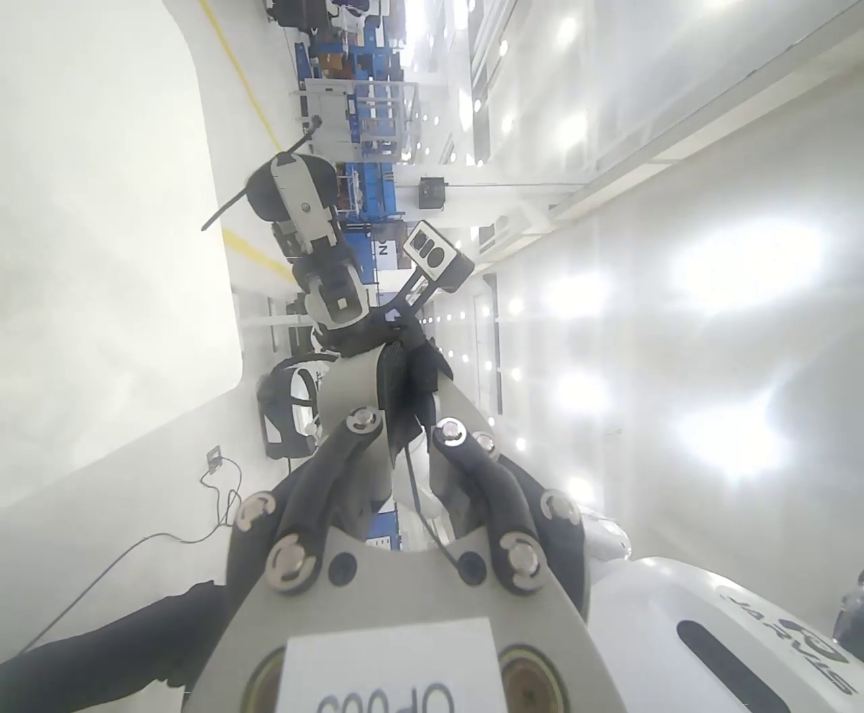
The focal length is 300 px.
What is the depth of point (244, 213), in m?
2.347
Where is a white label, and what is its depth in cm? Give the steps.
Position in the image: (442, 667)
Edge pixels: (284, 665), (498, 665)
Size in pixels = 498 − 284 = 214 px
Actual size ≈ 3.3 cm
Depth = focal length × actual size / size in pixels = 300 × 3.3 / 214 = 4.6 cm
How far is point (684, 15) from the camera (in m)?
3.319
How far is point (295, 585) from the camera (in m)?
0.055
